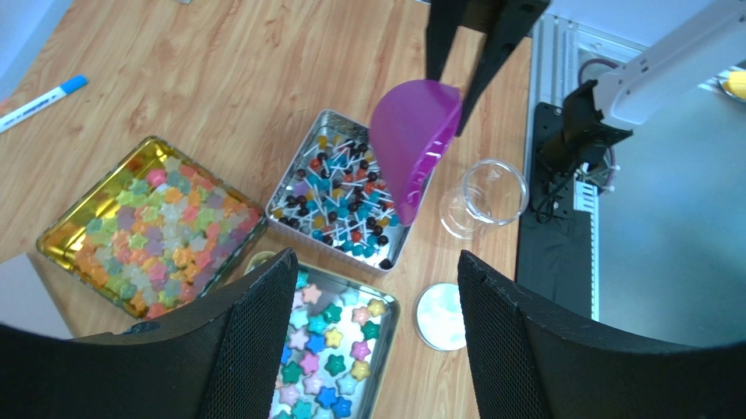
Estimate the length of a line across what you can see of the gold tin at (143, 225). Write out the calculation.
True size ≈ 18.2 cm
Edges: (91, 189), (221, 279)
Apparent size = sqrt((221 - 91)^2 + (279 - 189)^2) = 158 px
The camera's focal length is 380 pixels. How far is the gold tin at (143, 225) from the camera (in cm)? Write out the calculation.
Depth = focal length * true size / apparent size = 380 * 18.2 / 158 = 43.8 cm
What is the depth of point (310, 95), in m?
0.564
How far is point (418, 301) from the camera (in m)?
0.494
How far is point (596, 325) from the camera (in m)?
0.084
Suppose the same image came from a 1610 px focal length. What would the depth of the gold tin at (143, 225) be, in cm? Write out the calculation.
Depth = focal length * true size / apparent size = 1610 * 18.2 / 158 = 185.5 cm
